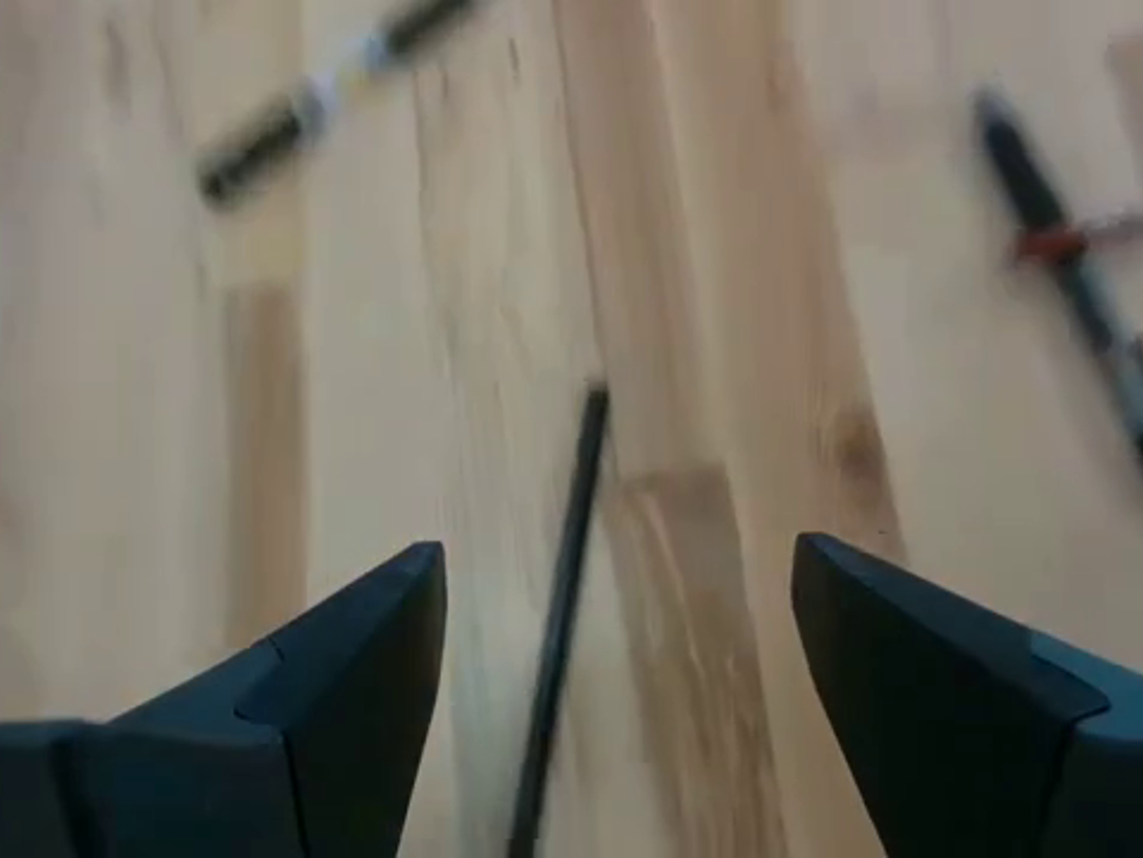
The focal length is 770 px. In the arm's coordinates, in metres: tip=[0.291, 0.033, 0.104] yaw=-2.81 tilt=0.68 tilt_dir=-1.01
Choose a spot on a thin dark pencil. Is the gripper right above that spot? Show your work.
Thin dark pencil: pixel (560, 606)
Spot straight below the gripper: (658, 626)
Error right in the picture ≈ -0.027 m
Error up in the picture ≈ 0.006 m
Picture right, in the arm's axes = (cos(yaw), sin(yaw)) = (cos(-2.81), sin(-2.81)) = (-0.946, -0.326)
Picture up, in the arm's axes = (-sin(yaw), cos(yaw)) = (0.326, -0.946)
Move = error right × picture right + error up × picture up = -0.027 × (-0.946, -0.326) + 0.006 × (0.326, -0.946) = (0.027, 0.003) m
New position = tip + move = (0.291, 0.033) + (0.027, 0.003) = (0.318, 0.036) m
Distance to move = √(0.027² + 0.003²) = 0.027 m
Lined up (within 0.02 m)? 0.027 ≥ 0.02, so no
